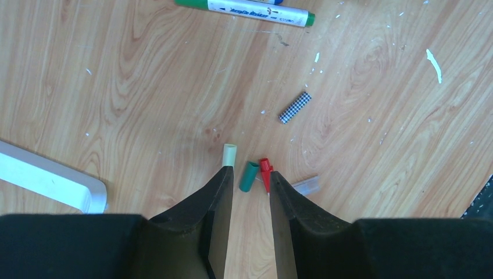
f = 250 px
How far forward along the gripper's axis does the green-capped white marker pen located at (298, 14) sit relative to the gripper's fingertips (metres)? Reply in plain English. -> 0.14 m ahead.
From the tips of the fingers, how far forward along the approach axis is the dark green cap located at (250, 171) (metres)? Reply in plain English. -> Approximately 0.06 m.
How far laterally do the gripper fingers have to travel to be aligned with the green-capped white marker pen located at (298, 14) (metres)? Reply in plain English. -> Roughly 0.04 m to the right for the green-capped white marker pen located at (298, 14).
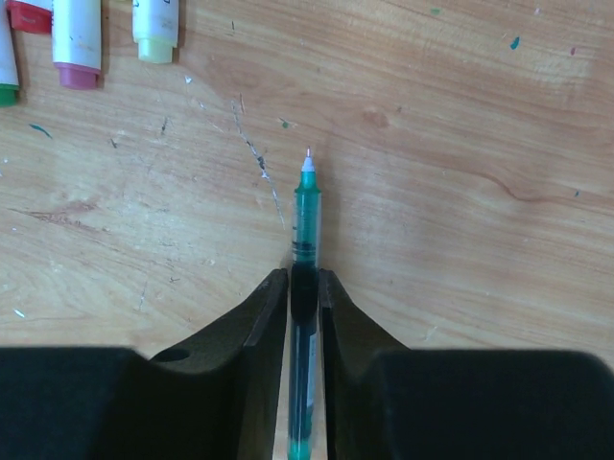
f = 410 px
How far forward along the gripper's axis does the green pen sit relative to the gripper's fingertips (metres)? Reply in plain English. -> 0.02 m ahead.
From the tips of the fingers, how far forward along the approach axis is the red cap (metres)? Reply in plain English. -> Approximately 0.04 m.
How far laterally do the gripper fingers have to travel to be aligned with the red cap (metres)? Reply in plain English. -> Roughly 0.08 m to the left for the red cap.
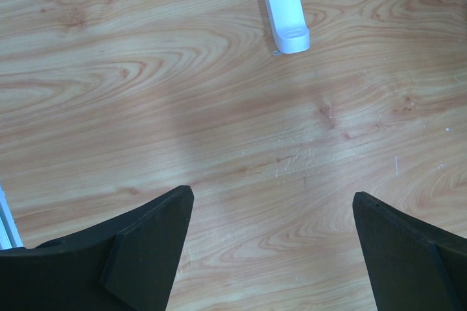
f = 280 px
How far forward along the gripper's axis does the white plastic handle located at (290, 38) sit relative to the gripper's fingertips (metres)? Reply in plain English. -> 0.16 m ahead.
